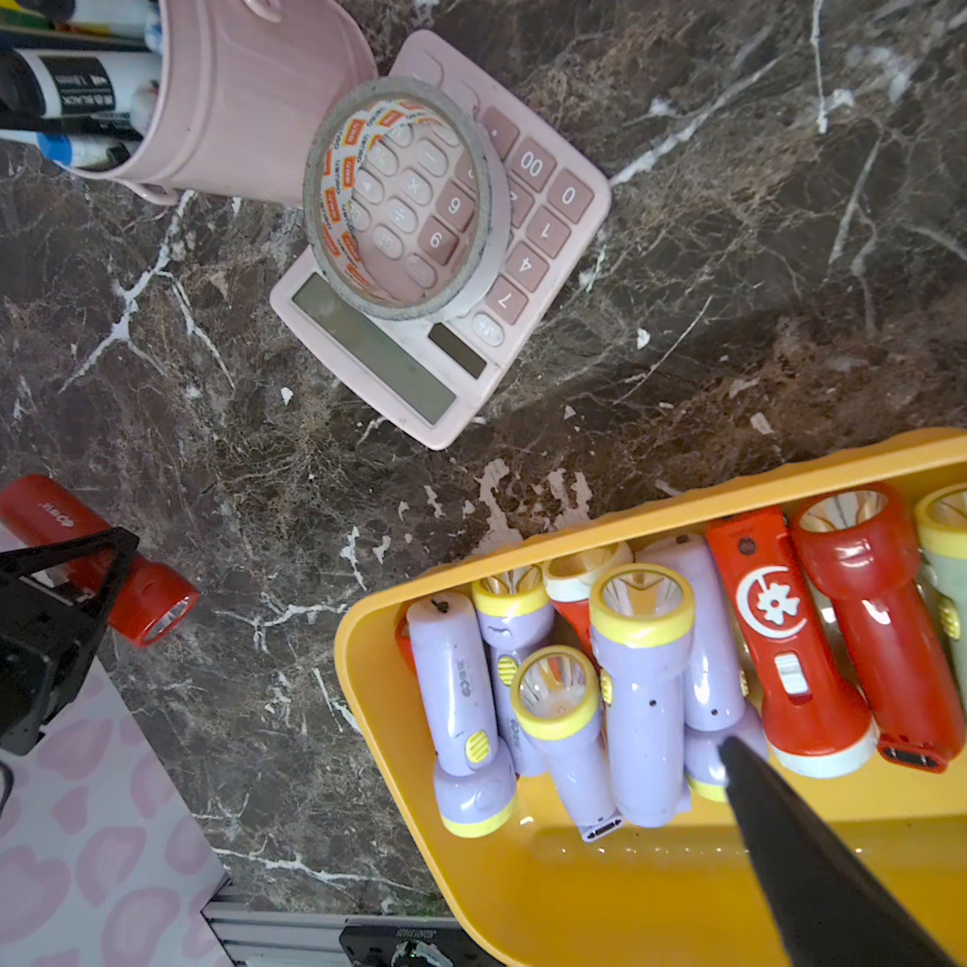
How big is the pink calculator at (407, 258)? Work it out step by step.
Actual size ≈ 16.7 cm
Edges: (329, 368), (520, 101)
Apparent size = √((520 - 329)² + (368 - 101)²) = 328 px
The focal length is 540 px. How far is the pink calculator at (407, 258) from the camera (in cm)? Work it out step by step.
Distance from the camera = focal length × actual size / apparent size = 540 × 16.7 / 328 = 27.5 cm
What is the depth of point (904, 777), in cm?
26.4
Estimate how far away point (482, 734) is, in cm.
29.5
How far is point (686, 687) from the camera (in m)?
0.26
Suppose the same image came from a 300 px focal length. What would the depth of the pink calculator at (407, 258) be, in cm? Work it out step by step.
Distance from the camera = focal length × actual size / apparent size = 300 × 16.7 / 328 = 15.3 cm
